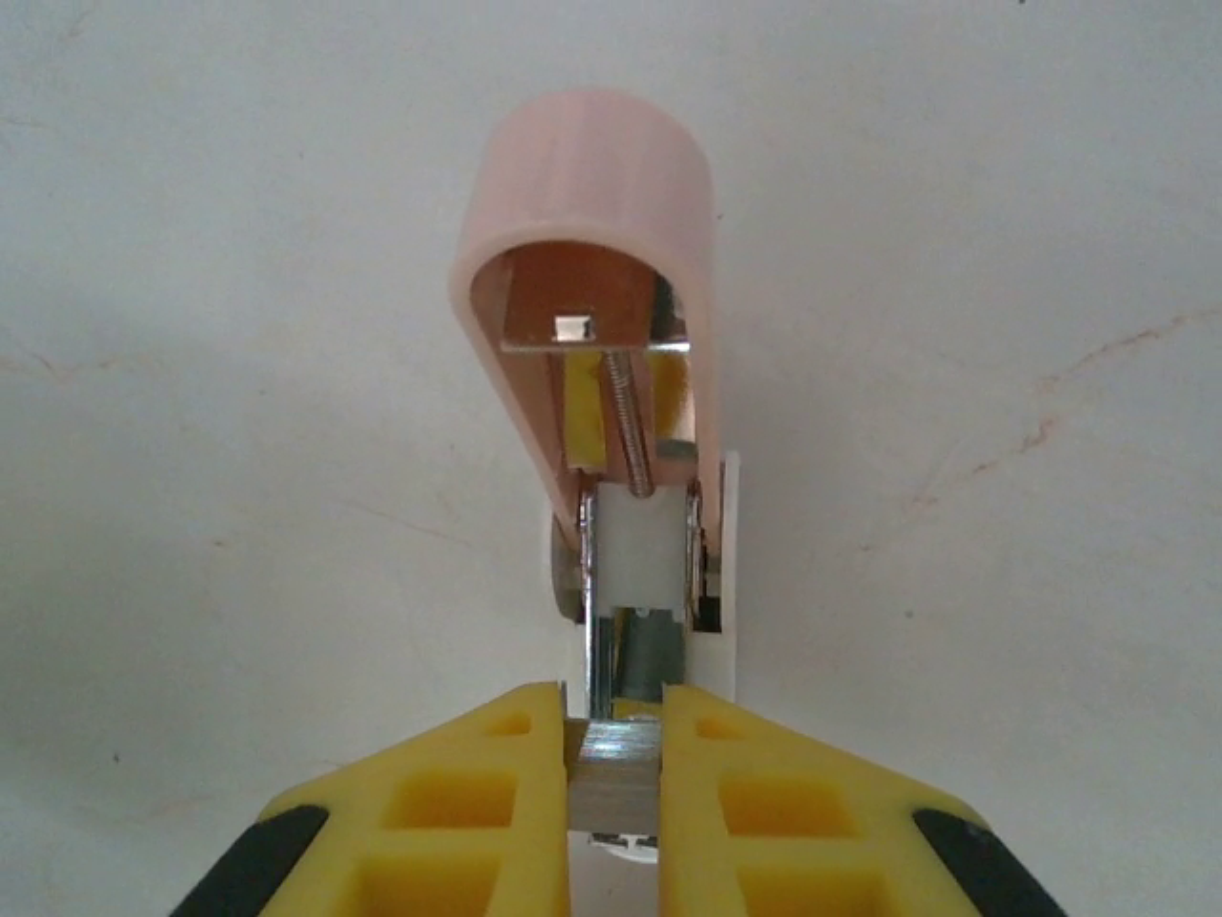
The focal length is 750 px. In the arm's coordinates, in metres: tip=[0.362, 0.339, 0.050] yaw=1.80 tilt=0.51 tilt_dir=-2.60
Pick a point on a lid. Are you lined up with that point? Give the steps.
Lid: pixel (592, 211)
Where the gripper would land: (618, 726)
Offset right in the image ≈ 0.004 m
Offset up in the image ≈ 0.052 m
Image right, in the arm's axes = (cos(yaw), sin(yaw)) = (cos(1.80), sin(1.80)) = (-0.227, 0.974)
Image up, in the arm's axes = (-sin(yaw), cos(yaw)) = (-0.974, -0.227)
Move = offset right × image right + offset up × image up = 0.004 × (-0.227, 0.974) + 0.052 × (-0.974, -0.227) = (-0.052, -0.008) m
New position = tip + move = (0.362, 0.339) + (-0.052, -0.008) = (0.310, 0.331) m
Distance to move = √((-0.052)² + (-0.008)²) = 0.053 m
Lined up (within 0.02 m)? 0.053 ≥ 0.02, so no
